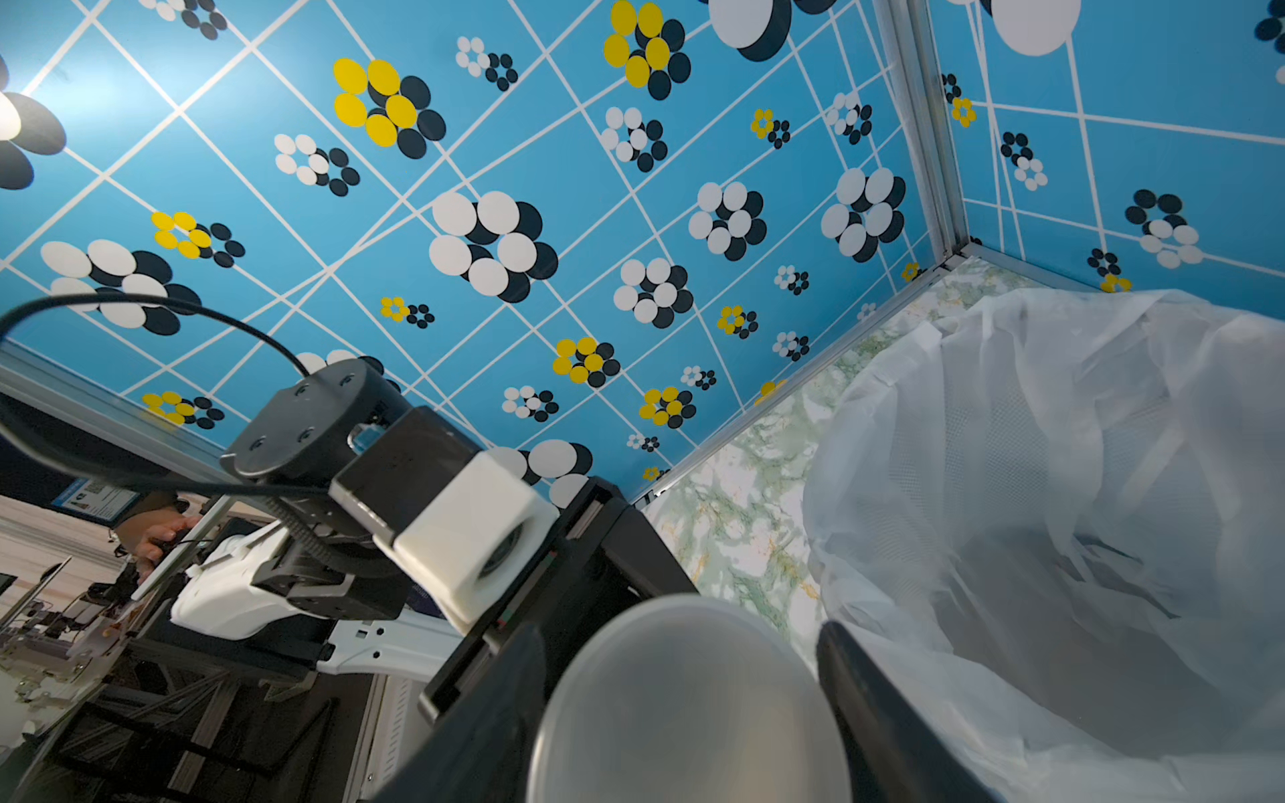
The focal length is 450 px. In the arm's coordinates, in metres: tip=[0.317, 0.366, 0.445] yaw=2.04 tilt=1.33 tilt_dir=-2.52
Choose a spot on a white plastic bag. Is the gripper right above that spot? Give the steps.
White plastic bag: at (1046, 489)
Where the gripper would land: (670, 648)
Offset right in the picture ≈ 0.164 m
Offset up in the picture ≈ 0.184 m
Picture right, in the arm's axes = (cos(yaw), sin(yaw)) = (cos(2.04), sin(2.04)) = (-0.452, 0.892)
Picture up, in the arm's axes = (-sin(yaw), cos(yaw)) = (-0.892, -0.452)
Move = offset right * picture right + offset up * picture up = 0.164 * (-0.452, 0.892) + 0.184 * (-0.892, -0.452) = (-0.238, 0.063) m
Goal = tip + move = (0.317, 0.366) + (-0.238, 0.063) = (0.079, 0.429) m
Length of the move = sqrt((-0.238)^2 + 0.063^2) = 0.246 m
Lined up (within 0.02 m)? 0.246 >= 0.02, so no
